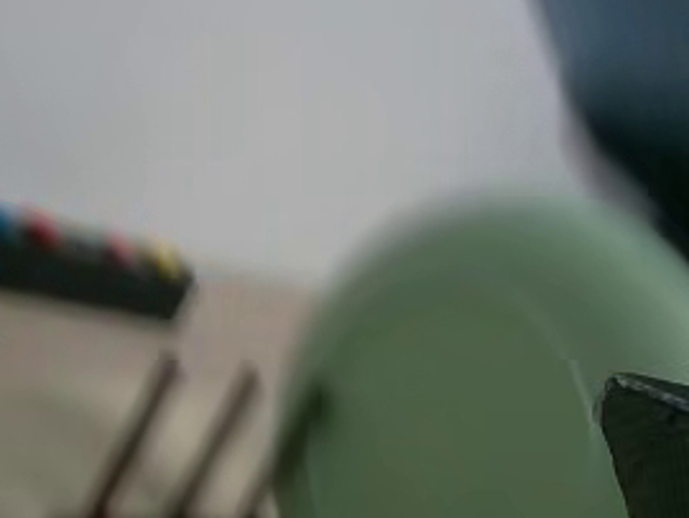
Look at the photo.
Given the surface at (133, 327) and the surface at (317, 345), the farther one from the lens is the surface at (133, 327).
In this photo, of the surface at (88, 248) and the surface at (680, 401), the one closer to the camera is the surface at (680, 401).
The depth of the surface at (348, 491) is 14.8 inches.
